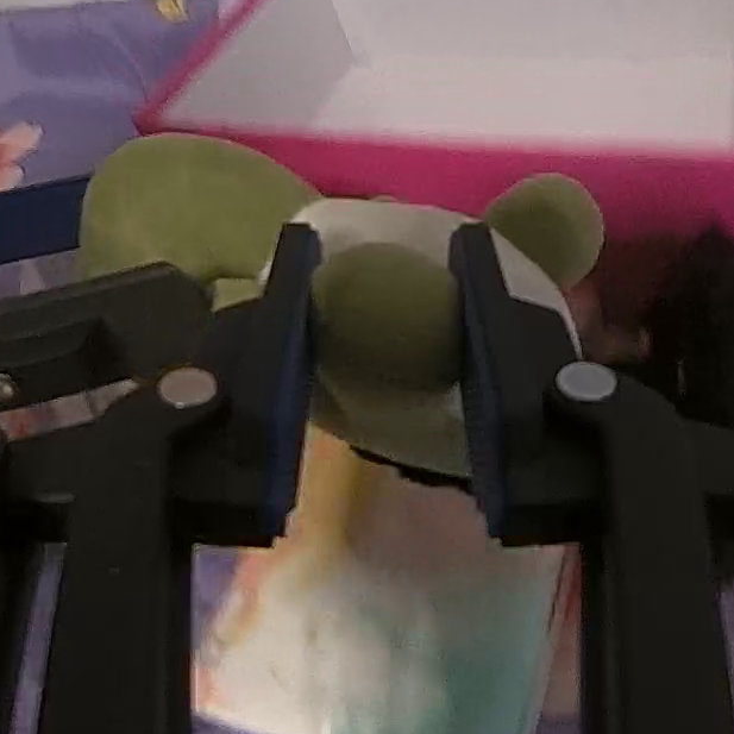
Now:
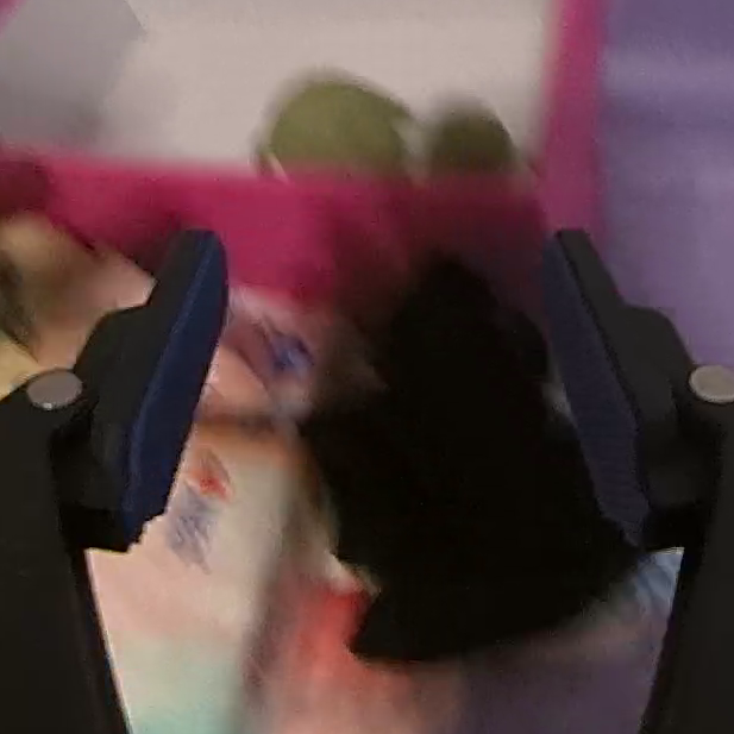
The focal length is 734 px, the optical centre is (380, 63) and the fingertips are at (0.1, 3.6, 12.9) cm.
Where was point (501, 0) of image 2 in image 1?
[709, 41]
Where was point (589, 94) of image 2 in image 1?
out of view
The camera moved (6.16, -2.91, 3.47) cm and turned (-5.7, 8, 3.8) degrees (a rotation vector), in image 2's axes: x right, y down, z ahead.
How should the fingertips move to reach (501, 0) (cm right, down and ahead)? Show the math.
In image 1: (709, 41)
Lens distortion: too large to triangulate
Depth by eye ~ 35.1 cm
Right of the camera = (x - centre x) * depth / focal length = (501 - 380) * 35.1 / 734 = 5.8 cm
Down from the camera = (y - centre y) * depth / focal length = (0 - 63) * 35.1 / 734 = -3.0 cm
Offset = (right, down, depth) - fingertips = (5.8, -3.0, 35.1) - (0.1, 3.6, 12.9) = (5.7, -6.6, 22.2) cm
Between the fingers? no
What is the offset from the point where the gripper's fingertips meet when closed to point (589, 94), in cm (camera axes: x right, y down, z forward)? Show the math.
In image 1: out of view, so can't triangulate
Depth by eye ~ 25.5 cm
Right of the camera ~ 7.5 cm
Down from the camera ~ 1.1 cm
Offset = (right, down, depth) - fingertips = (7.5, 1.1, 25.5) - (0.1, 3.6, 12.9) = (7.4, -2.5, 12.6) cm
Between the fingers? no
